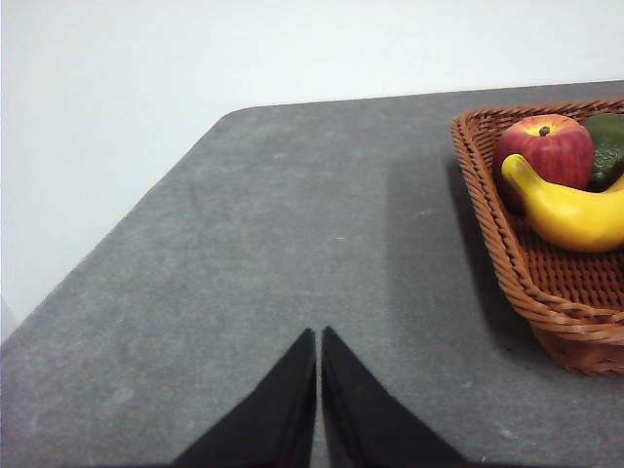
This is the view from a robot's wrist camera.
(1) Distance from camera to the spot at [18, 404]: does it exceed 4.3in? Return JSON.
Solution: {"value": true}
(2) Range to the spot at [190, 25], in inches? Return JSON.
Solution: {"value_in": 26.9}
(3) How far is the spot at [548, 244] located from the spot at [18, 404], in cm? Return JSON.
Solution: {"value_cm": 35.9}
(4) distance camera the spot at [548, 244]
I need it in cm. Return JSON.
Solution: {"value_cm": 31.8}
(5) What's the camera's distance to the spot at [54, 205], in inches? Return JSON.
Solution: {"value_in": 33.8}
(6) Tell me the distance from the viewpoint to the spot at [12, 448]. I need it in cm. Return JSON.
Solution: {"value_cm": 23.6}
